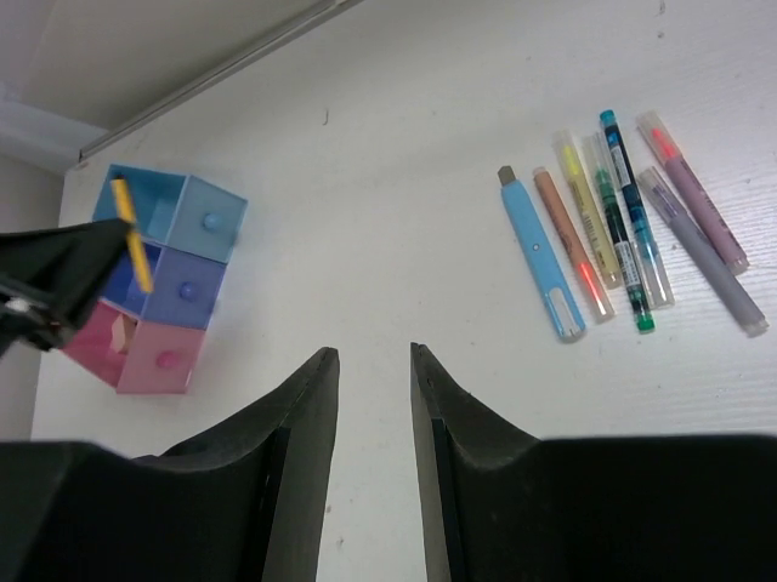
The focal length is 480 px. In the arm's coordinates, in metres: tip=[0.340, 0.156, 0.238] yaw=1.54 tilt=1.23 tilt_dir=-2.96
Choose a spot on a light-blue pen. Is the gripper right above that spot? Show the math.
Light-blue pen: pixel (540, 257)
Going straight down, the gripper lands at: (549, 400)
Error right in the image ≈ 0.008 m
Error up in the image ≈ 0.096 m
Image right, in the arm's axes = (cos(yaw), sin(yaw)) = (cos(1.54), sin(1.54)) = (0.031, 1.000)
Image up, in the arm's axes = (-sin(yaw), cos(yaw)) = (-1.000, 0.031)
Move = error right × image right + error up × image up = 0.008 × (0.031, 1.000) + 0.096 × (-1.000, 0.031) = (-0.096, 0.011) m
New position = tip + move = (0.340, 0.156) + (-0.096, 0.011) = (0.244, 0.167) m
Length of the move = √((-0.096)² + 0.011²) = 0.097 m
Lined up (within 0.02 m)? 0.097 ≥ 0.02, so no
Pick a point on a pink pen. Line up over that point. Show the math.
Pink pen: pixel (690, 188)
Going straight down, the gripper lands at: (549, 400)
Error right in the image ≈ 0.103 m
Error up in the image ≈ 0.121 m
Image right, in the arm's axes = (cos(yaw), sin(yaw)) = (cos(1.54), sin(1.54)) = (0.031, 1.000)
Image up, in the arm's axes = (-sin(yaw), cos(yaw)) = (-1.000, 0.031)
Move = error right × image right + error up × image up = 0.103 × (0.031, 1.000) + 0.121 × (-1.000, 0.031) = (-0.118, 0.107) m
New position = tip + move = (0.340, 0.156) + (-0.118, 0.107) = (0.222, 0.263) m
Length of the move = √((-0.118)² + 0.107²) = 0.159 m
Lined up before moving (within 0.02 m)? 0.159 ≥ 0.02, so no
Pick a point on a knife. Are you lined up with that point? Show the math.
Knife: pixel (131, 237)
Going straight down, the gripper lands at: (549, 400)
Error right in the image ≈ -0.234 m
Error up in the image ≈ 0.113 m
Image right, in the arm's axes = (cos(yaw), sin(yaw)) = (cos(1.54), sin(1.54)) = (0.031, 1.000)
Image up, in the arm's axes = (-sin(yaw), cos(yaw)) = (-1.000, 0.031)
Move = error right × image right + error up × image up = -0.234 × (0.031, 1.000) + 0.113 × (-1.000, 0.031) = (-0.120, -0.230) m
New position = tip + move = (0.340, 0.156) + (-0.120, -0.230) = (0.220, -0.074) m
Length of the move = √((-0.120)² + (-0.230)²) = 0.259 m
Lined up (within 0.02 m)? 0.259 ≥ 0.02, so no
